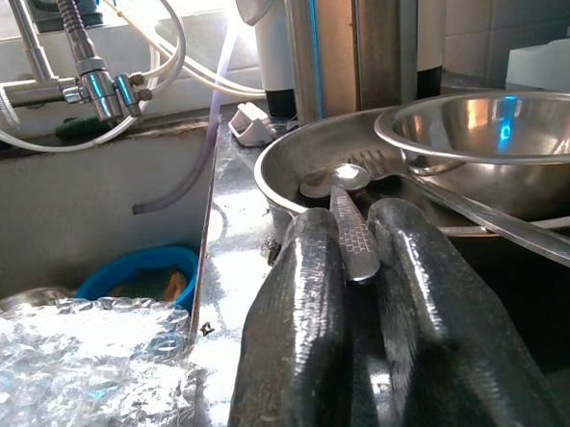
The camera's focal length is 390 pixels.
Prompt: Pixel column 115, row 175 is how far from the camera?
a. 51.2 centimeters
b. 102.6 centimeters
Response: a

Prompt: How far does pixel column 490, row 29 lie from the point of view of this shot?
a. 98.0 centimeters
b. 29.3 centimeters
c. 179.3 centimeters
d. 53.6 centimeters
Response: d

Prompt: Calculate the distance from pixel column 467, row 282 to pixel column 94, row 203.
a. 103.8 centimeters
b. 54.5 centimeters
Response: b

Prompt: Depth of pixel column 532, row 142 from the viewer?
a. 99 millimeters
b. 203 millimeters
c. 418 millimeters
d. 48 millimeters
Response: b

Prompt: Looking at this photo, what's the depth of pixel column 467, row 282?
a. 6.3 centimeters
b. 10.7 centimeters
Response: a

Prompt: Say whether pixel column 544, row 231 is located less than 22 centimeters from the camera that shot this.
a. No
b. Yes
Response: b

